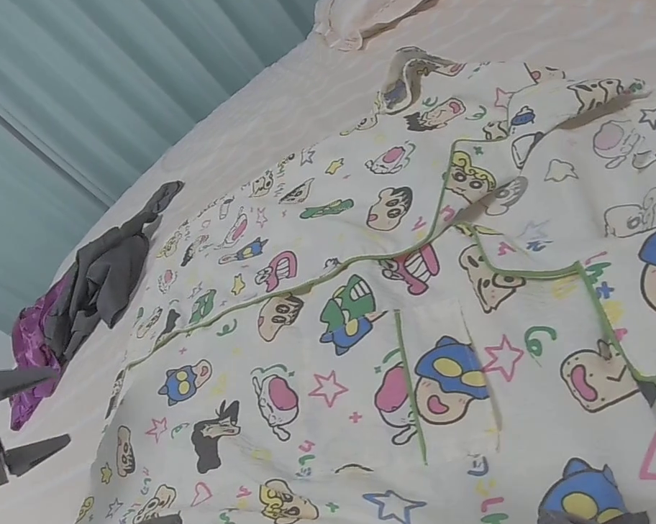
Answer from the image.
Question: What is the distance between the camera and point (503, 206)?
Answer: 22.9 cm

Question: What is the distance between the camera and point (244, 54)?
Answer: 148.9 cm

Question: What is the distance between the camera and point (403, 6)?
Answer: 66.9 cm

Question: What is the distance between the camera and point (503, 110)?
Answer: 28.6 cm

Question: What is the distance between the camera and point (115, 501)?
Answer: 27.1 cm

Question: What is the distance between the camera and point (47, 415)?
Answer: 55.0 cm

